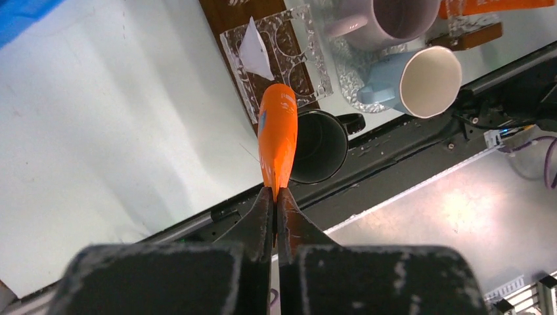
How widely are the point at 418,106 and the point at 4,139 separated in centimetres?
54.2

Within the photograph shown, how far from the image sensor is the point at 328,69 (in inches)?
16.65

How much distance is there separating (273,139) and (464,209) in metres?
0.548

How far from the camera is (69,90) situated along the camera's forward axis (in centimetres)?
37.0

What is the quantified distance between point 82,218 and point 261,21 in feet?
1.258

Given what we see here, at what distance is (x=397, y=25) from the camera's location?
0.405 metres

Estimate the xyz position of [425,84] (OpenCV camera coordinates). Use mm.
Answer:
(188, -94, 363)

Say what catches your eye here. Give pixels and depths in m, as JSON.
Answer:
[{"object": "black mug", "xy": [318, 145], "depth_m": 0.403}, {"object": "white tube", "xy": [255, 51], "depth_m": 0.245}]

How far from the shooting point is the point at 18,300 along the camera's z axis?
1.458ft

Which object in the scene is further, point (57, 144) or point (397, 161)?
point (397, 161)

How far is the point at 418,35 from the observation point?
0.341 metres

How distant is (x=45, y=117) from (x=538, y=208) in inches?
35.16

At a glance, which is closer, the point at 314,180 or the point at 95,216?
the point at 314,180

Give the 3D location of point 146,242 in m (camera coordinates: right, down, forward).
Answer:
(-0.214, 0.135, 0.448)

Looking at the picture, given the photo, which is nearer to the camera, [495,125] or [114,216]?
[114,216]

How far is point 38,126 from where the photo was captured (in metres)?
0.375

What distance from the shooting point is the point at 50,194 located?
401 mm

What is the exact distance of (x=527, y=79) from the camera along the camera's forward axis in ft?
1.468
